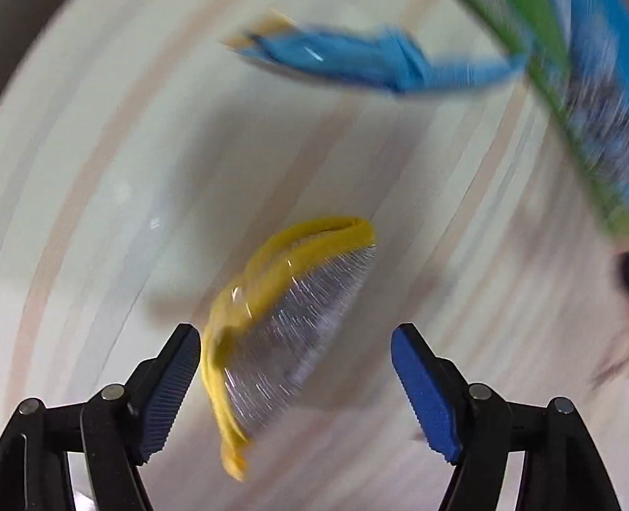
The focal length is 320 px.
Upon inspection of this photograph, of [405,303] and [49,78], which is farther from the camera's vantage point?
[405,303]

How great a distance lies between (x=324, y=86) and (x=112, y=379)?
0.508 feet

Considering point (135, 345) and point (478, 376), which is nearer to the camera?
point (135, 345)

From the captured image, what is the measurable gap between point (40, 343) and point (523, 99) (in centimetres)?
29.2

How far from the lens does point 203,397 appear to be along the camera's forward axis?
129mm

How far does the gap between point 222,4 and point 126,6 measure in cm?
4.1

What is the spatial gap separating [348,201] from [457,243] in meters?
0.065

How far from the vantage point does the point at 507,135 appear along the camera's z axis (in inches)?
5.91

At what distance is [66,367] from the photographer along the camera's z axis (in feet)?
0.343

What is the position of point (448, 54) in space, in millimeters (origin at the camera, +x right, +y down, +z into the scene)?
(71, -101, 130)

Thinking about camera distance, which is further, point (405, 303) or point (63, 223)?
point (405, 303)

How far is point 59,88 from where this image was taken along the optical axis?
0.271ft

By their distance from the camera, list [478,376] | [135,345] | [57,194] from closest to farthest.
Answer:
1. [57,194]
2. [135,345]
3. [478,376]

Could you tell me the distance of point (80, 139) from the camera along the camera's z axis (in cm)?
9.1

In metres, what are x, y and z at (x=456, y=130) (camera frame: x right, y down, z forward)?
(0.071, -0.061, 0.138)

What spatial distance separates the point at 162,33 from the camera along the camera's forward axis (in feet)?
0.301

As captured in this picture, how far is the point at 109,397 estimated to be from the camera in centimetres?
6.2

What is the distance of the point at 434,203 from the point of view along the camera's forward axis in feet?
0.466

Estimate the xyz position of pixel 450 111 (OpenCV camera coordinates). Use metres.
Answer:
(0.068, -0.070, 0.135)

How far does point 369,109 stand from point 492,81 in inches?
3.49

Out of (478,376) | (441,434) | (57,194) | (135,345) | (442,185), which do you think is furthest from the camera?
(478,376)

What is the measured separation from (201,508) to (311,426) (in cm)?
9.6

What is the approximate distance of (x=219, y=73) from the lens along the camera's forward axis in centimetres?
10.3
